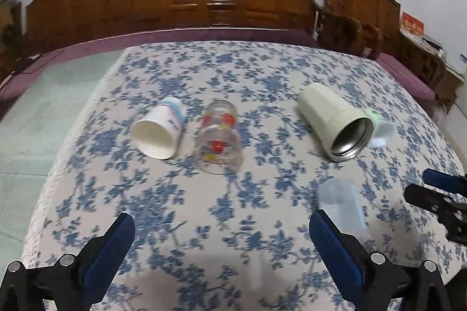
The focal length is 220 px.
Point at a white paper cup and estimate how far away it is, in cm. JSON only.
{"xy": [159, 132], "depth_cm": 29.0}
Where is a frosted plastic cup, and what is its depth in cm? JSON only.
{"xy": [339, 203], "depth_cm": 27.3}
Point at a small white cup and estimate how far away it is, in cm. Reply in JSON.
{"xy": [380, 129], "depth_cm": 32.8}
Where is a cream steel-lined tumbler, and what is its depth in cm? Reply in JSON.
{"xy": [334, 122], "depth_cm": 28.6}
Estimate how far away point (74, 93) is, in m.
0.46
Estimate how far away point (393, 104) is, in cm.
47.6
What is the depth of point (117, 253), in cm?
8.8
